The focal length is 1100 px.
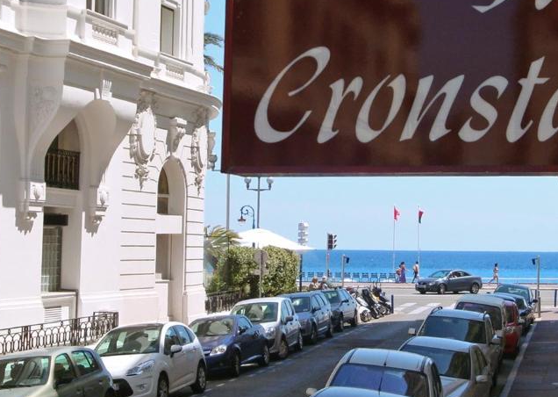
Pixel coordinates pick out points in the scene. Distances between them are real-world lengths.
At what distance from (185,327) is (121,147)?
11143 mm

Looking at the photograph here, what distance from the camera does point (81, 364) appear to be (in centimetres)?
1858

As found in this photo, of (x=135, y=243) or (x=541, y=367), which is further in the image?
(x=135, y=243)

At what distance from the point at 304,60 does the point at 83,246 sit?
26741 mm

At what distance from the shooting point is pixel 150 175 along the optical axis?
3518 centimetres

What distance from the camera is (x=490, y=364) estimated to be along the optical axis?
75.9ft

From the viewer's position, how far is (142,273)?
114ft

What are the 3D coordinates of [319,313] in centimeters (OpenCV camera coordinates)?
(133, 375, 3604)

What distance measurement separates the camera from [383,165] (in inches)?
200

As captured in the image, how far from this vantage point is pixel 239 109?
5197 millimetres

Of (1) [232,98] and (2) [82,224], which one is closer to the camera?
(1) [232,98]

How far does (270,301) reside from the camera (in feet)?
104

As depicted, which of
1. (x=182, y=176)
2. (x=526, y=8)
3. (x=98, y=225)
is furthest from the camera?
(x=182, y=176)

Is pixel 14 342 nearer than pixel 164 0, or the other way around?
pixel 14 342

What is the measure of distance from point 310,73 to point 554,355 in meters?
28.3

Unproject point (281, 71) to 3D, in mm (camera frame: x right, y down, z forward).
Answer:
(10, -599, 5205)

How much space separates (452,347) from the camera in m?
19.9

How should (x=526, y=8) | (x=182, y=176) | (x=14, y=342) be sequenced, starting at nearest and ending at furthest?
(x=526, y=8) → (x=14, y=342) → (x=182, y=176)

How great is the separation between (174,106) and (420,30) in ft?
104

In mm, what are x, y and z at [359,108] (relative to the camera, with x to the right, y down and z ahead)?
(373, -418, 5118)

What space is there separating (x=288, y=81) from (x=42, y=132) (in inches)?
956

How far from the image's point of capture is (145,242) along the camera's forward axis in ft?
115

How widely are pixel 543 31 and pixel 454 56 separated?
0.42 meters
